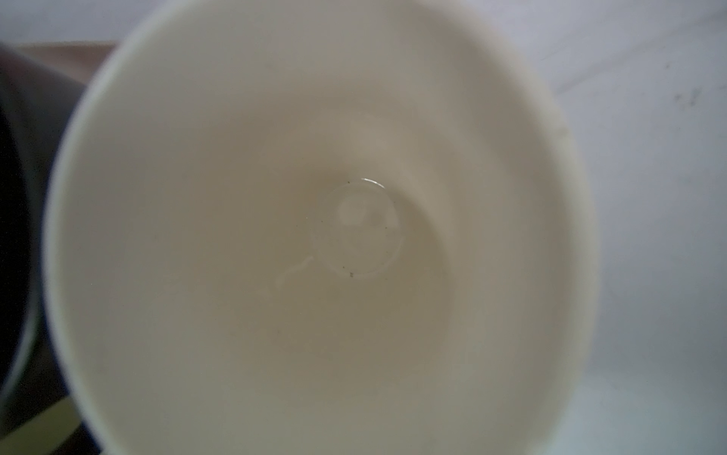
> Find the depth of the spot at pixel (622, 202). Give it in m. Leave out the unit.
0.124
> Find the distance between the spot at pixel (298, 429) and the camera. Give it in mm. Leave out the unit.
63
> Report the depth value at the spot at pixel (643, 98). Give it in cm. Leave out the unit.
12.3
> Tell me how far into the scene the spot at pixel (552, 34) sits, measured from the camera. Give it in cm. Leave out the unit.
12.8
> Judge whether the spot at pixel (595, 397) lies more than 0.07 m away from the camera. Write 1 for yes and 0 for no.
1
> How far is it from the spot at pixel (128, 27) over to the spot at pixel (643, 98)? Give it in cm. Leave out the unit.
28.8
